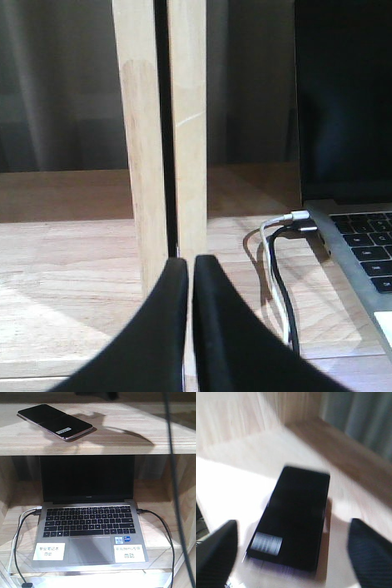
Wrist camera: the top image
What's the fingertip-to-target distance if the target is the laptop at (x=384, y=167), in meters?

About 0.386 meters.

